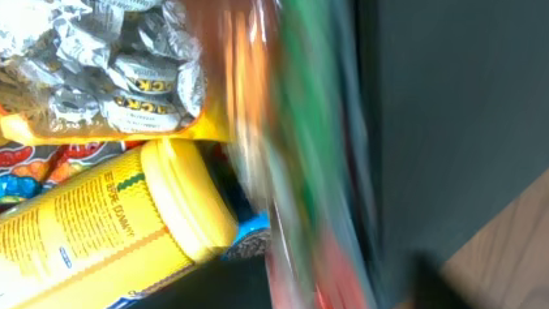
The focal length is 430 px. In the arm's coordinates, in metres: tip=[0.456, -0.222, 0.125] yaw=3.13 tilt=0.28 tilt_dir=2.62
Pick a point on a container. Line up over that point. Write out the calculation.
Container: pixel (72, 256)
Going straight down, the gripper lands at: (259, 83)
Error right in the picture ≈ -0.073 m
Error up in the picture ≈ -0.040 m
Picture right, in the arm's axes = (cos(yaw), sin(yaw)) = (cos(3.13), sin(3.13)) = (-1.000, 0.012)
Picture up, in the arm's axes = (-sin(yaw), cos(yaw)) = (-0.012, -1.000)
Move = error right × picture right + error up × picture up = -0.073 × (-1.000, 0.012) + (-0.040) × (-0.012, -1.000) = (0.073, 0.039) m
New position = tip + move = (0.456, -0.222) + (0.073, 0.039) = (0.529, -0.183) m
Length of the move = √(0.073² + 0.039²) = 0.083 m
Lined up to begin with (within 0.02 m)? 0.083 ≥ 0.02, so no
